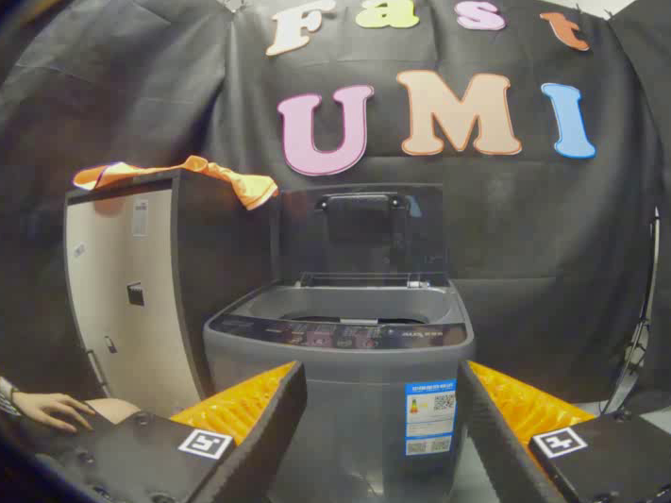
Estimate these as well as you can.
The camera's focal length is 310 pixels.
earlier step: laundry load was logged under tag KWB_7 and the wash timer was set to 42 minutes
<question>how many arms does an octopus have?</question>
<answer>an octopus has eight arms.</answer>
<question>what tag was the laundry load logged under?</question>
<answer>the load was logged under tag KWB_7.</answer>
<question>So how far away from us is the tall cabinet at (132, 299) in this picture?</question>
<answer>42.0 cm</answer>
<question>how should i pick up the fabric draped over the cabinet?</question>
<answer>pinch a loose edge and lift gently</answer>
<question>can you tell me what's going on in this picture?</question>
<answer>a gripper with orange-padded fingers faces a grey top-loading washing machine with its lid up, next to a cabinet with an orange cloth on top and in front of a black backdrop with colourful letters.</answer>
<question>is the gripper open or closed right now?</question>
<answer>the gripper is open, with its two fingers apart.</answer>
